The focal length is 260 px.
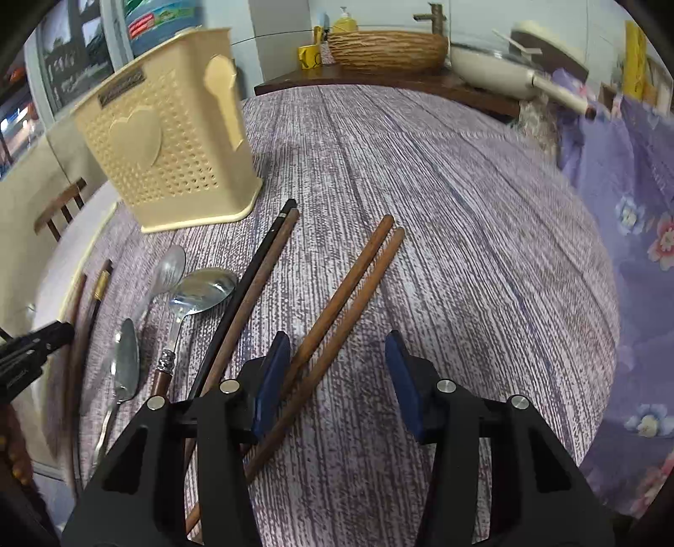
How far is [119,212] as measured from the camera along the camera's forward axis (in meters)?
0.251

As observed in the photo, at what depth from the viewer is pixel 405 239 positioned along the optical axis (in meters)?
0.172

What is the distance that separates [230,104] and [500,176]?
25.9 centimetres

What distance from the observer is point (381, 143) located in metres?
0.264

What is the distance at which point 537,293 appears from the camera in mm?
134

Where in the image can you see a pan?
(497, 67)

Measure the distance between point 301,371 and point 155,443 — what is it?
84 mm

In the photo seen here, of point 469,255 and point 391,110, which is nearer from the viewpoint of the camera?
point 469,255

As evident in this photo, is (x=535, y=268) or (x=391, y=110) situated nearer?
(x=535, y=268)

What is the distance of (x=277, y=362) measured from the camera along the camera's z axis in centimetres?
9.9

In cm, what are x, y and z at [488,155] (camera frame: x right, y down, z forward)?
(17.7, -13.7, 24.5)

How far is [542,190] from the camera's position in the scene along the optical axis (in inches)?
7.94

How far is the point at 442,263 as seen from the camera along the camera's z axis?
0.156 meters

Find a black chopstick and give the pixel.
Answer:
[241,287]

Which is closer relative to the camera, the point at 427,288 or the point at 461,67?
the point at 427,288

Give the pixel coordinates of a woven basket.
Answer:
(387, 48)

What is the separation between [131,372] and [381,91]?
0.578 metres

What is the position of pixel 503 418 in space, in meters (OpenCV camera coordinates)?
(0.053, 0.047, 0.061)

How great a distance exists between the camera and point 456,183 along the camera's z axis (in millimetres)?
209

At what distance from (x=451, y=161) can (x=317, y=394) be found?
9.68 inches
